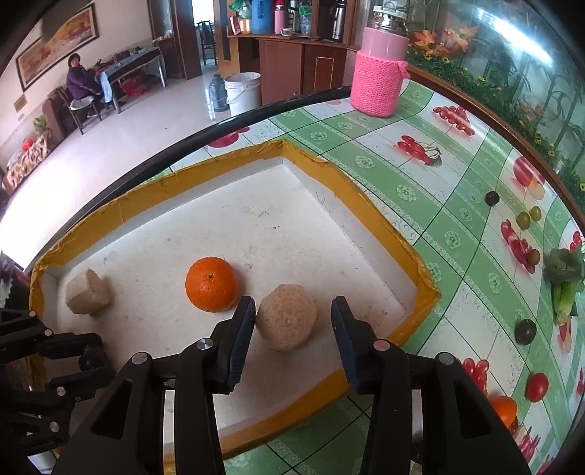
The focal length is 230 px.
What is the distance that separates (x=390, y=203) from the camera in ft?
0.647

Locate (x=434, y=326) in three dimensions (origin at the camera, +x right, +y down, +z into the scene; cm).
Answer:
(10.9, 6.3, 13.7)

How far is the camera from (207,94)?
2050 millimetres

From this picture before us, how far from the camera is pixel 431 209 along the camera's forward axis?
19.6cm

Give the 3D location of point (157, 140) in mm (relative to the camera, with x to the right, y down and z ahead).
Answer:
(-1164, -902, 1560)

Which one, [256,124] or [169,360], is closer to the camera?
[169,360]

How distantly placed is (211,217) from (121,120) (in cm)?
315.6

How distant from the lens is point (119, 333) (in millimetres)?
126

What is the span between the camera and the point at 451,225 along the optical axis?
0.611 feet

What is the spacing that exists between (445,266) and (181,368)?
0.203 meters

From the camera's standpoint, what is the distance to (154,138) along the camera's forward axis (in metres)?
1.589

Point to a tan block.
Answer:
(88, 292)

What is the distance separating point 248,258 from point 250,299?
54 mm

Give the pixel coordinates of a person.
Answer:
[78,78]

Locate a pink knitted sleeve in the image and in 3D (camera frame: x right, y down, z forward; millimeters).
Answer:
(378, 73), at (123, -237, 229)

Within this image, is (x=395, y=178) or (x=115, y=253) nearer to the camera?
(x=115, y=253)

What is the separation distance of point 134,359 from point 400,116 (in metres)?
0.437

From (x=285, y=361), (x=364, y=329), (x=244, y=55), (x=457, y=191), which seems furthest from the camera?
(x=244, y=55)

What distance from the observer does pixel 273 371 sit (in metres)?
0.123

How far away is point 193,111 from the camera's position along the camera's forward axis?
181.7 cm

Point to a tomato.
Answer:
[536,387]

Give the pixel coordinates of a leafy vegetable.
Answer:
(564, 277)
